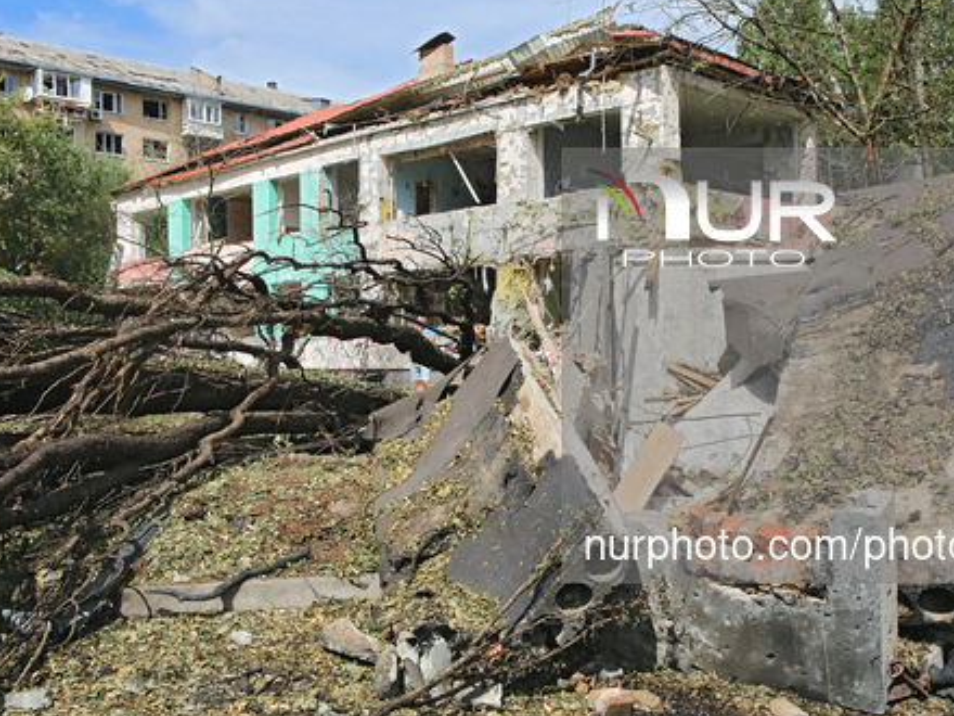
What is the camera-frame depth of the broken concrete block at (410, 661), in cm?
342.6
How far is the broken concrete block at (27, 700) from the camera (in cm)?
328.7
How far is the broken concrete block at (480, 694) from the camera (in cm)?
338.5
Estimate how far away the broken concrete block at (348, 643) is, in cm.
374.4
